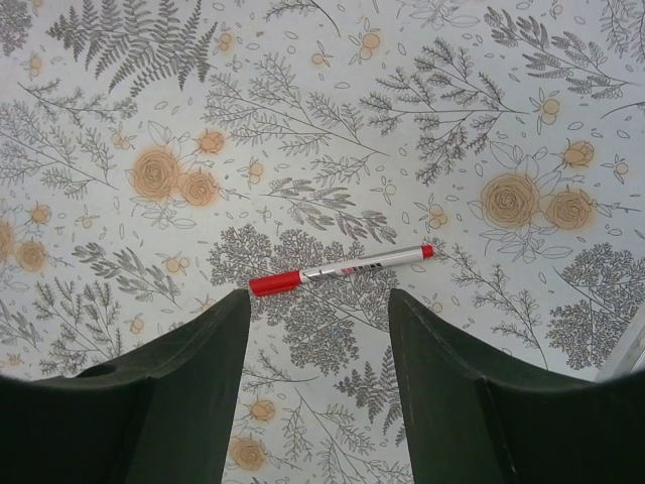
Depth reading at pixel (170, 441) (cm)?
about 7.7 centimetres
What distance is pixel (418, 255) from the camera at (cm)?
about 29.2 centimetres
Determine the distance from pixel (466, 50) to pixel (454, 251). I need it in cm.
about 14.6 centimetres
Pixel (155, 273) closer than 20 centimetres to the lens? (yes/no)
no
How much is the distance from pixel (170, 441) to pixel (155, 273) (cm)?
about 27.8 centimetres
What depth does the camera see pixel (428, 143) at (cm)?
about 29.2 centimetres
I'm wondering how far pixel (418, 255) is from pixel (335, 82). I need it in cm.
about 14.6 centimetres
